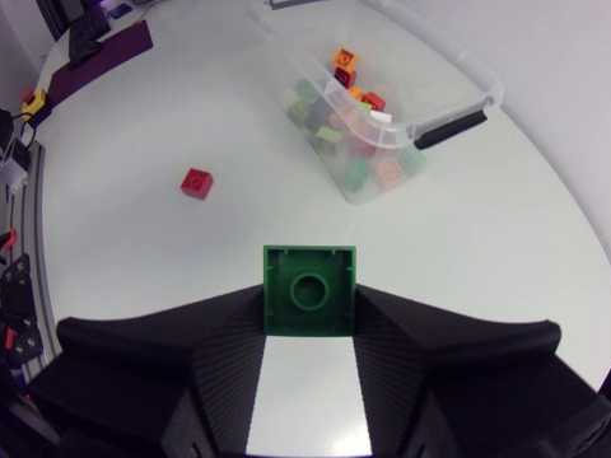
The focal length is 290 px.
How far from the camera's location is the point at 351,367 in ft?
0.958

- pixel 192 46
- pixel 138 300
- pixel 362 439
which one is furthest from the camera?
pixel 192 46

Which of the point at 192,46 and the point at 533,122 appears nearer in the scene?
the point at 533,122

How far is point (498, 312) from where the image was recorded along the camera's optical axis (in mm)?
309

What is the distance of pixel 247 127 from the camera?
16.40 inches

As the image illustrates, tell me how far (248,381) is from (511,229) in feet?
1.409

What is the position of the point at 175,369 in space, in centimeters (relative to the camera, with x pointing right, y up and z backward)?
(-2.1, -2.3, -4.0)

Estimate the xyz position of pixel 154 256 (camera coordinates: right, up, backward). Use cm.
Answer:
(-19.5, -3.7, -33.8)

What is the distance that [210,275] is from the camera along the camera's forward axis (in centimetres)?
33.1

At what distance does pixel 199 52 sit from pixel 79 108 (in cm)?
30.5

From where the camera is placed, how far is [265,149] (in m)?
0.401

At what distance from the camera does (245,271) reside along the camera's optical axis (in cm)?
33.4

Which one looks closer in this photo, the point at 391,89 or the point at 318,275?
the point at 318,275

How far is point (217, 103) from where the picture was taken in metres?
0.439

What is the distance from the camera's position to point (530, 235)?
350mm

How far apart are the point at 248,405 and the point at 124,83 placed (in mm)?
664

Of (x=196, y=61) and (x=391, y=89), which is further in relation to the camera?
(x=196, y=61)

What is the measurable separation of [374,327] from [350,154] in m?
0.232

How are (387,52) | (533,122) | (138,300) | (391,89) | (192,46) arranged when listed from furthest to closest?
1. (192,46)
2. (533,122)
3. (391,89)
4. (387,52)
5. (138,300)

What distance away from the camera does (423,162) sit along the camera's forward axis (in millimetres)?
356

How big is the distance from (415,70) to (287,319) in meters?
0.362

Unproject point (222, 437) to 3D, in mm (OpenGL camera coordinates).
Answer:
(-20, -49, -53)

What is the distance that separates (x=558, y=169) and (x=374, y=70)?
16.55 inches
